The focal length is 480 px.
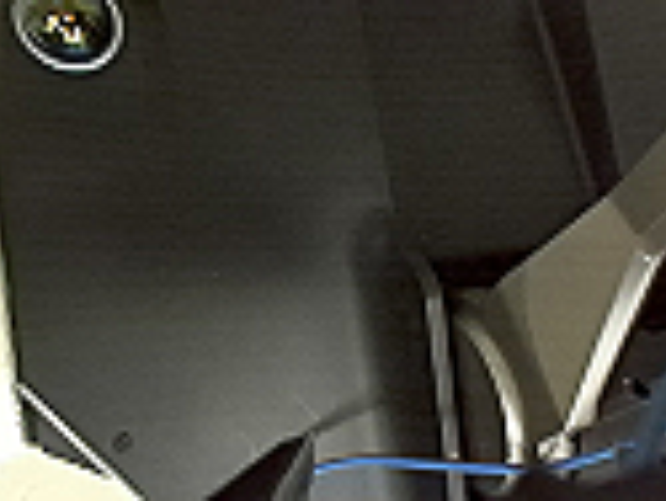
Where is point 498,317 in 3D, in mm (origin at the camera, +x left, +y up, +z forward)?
(-85, -34, 241)

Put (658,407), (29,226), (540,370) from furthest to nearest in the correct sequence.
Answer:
1. (29,226)
2. (540,370)
3. (658,407)

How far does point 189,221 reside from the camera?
295 millimetres

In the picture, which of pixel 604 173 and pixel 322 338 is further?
pixel 604 173

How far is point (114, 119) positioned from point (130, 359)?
0.455ft

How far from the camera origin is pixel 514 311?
0.774 feet

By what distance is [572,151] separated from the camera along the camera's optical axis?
15.43 inches

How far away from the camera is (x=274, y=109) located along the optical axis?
0.31 meters

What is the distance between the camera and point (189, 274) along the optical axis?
0.29 metres

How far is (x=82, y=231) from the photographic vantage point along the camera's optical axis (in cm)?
28.6

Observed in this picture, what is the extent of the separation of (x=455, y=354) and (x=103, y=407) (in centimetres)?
19.4

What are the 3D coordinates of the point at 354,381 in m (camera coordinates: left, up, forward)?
(-0.013, -0.079, 0.293)

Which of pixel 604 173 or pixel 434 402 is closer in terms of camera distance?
pixel 434 402

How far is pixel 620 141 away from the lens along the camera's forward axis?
37.4 cm

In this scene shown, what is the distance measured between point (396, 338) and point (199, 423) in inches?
4.87

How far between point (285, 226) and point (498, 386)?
154mm

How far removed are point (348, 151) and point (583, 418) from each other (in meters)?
0.20

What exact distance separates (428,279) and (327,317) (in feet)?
0.22

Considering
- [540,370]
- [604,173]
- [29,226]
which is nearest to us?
[540,370]

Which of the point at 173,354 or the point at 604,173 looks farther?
the point at 604,173

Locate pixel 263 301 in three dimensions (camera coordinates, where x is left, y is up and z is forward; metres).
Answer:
(0.041, -0.030, 0.293)

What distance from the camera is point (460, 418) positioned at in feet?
0.85

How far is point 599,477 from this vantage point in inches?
8.64
